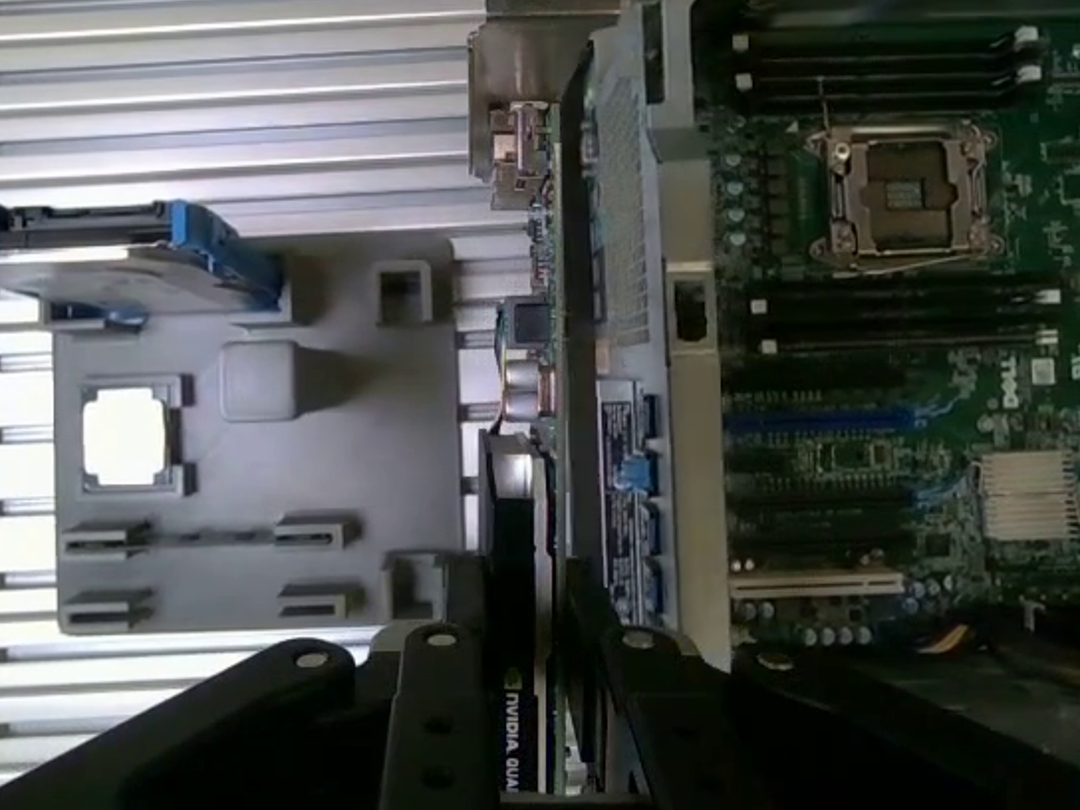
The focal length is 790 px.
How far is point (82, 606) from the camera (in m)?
0.393
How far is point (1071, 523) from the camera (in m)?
0.396
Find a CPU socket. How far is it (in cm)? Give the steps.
Location: (906, 183)
Edges: (828, 198), (985, 193)
Size in pixels = sqrt((985 - 828)^2 + (198 - 193)^2) = 157 px
Real size: about 8.2 cm
Depth = focal length * real size / size in pixels = 790 * 8.2 / 157 = 41.3 cm
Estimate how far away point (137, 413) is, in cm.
40.5
